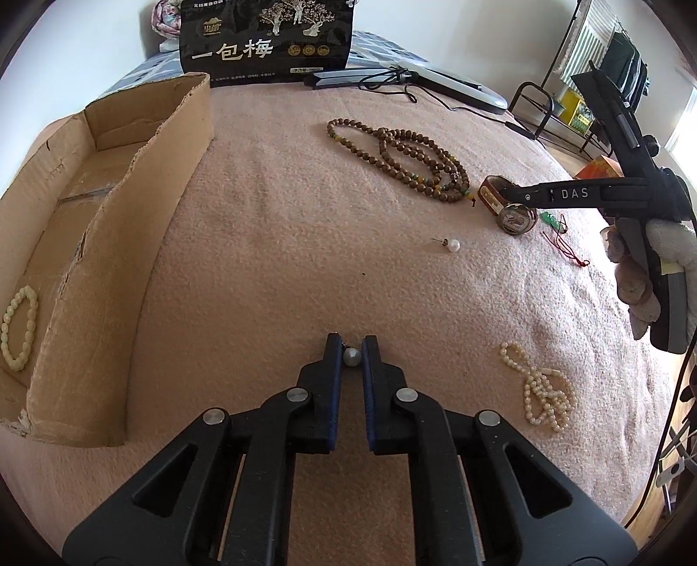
In this photo, does the spot at pixel [537, 120] lie less than 720 mm from the point the shot was taken from?
No
The spot at pixel [424, 112] from the spot at pixel [288, 236], distance (mm)?
285
Which would the camera see as farther away: the spot at pixel [127, 267] or the spot at pixel [473, 429]?
spot at pixel [127, 267]
Of the spot at pixel [424, 112] and the spot at pixel [485, 67], which has the smaller depth?
spot at pixel [424, 112]
Judging from the image, how far is the spot at pixel [127, 267] from the spot at pixel [355, 96] (mm)?
323
How far is the spot at pixel [473, 429] from the spot at pixel [485, 67] (mm)?
2153
Camera distance of the spot at pixel [288, 236] (mm)?
152
Could you estimate how far the spot at pixel [355, 96] is from the camera (mm)?
294
